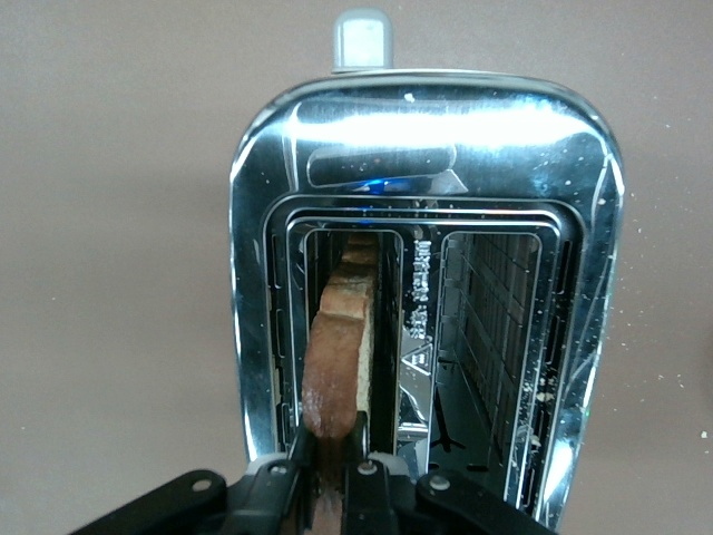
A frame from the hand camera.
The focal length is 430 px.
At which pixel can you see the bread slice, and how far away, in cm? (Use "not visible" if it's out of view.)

(335,356), 14 cm

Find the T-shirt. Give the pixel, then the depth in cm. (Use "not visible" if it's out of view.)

not visible

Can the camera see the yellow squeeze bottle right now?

No

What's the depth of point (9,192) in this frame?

It's about 35 cm away.

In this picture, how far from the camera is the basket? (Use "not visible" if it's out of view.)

not visible

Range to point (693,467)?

I'd estimate 40 cm.

